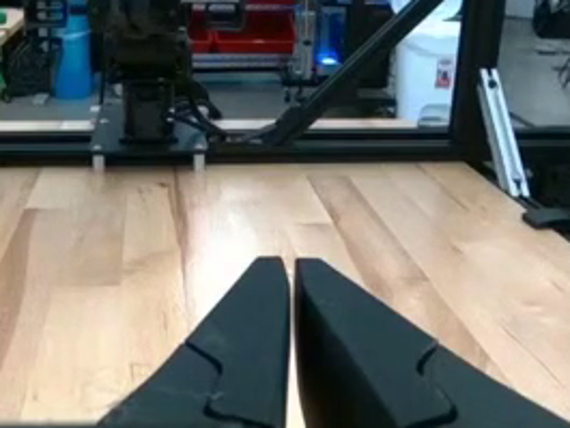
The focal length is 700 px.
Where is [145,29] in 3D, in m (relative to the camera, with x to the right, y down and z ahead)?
(-0.111, -0.146, 0.536)

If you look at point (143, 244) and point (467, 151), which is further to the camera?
point (467, 151)

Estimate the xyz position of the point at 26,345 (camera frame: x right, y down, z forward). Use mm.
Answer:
(-160, 81, 424)

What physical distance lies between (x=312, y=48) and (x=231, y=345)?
4.413 metres

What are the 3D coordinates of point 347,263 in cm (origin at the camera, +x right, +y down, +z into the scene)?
(4.8, 3.8, 55.8)

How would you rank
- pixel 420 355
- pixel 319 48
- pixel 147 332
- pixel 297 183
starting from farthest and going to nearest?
pixel 319 48
pixel 297 183
pixel 147 332
pixel 420 355

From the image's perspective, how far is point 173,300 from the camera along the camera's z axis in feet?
1.597

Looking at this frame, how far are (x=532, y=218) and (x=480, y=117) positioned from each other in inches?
6.84

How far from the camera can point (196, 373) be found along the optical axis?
0.070m

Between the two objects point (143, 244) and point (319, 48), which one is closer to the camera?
point (143, 244)

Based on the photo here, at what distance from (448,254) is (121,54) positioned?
37.6 cm

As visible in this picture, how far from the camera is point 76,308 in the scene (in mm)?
469

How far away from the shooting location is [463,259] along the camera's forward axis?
1.885ft

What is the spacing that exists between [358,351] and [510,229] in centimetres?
59.4

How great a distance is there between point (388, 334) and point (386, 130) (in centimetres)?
78.4

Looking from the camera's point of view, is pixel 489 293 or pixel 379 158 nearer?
pixel 489 293

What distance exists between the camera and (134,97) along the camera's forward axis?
72.6 cm

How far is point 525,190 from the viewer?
72.2 cm

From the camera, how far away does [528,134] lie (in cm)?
84.4

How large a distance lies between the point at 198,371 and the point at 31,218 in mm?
575

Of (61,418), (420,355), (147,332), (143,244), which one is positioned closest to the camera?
(420,355)

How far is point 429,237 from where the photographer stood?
2.007ft

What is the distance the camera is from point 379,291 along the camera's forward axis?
515 mm
